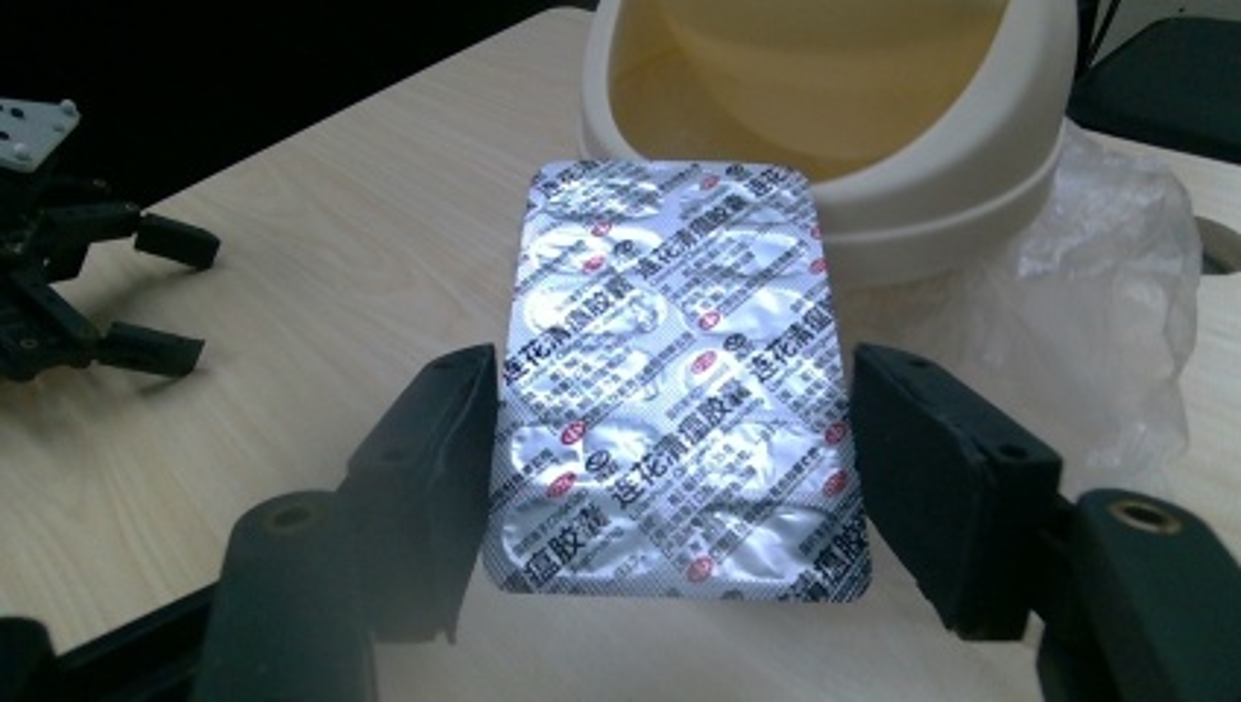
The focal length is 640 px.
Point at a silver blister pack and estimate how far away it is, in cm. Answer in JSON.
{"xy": [677, 489], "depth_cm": 8.6}
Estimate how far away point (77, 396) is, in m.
0.333
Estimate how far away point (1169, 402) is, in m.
0.184
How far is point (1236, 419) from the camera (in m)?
0.251
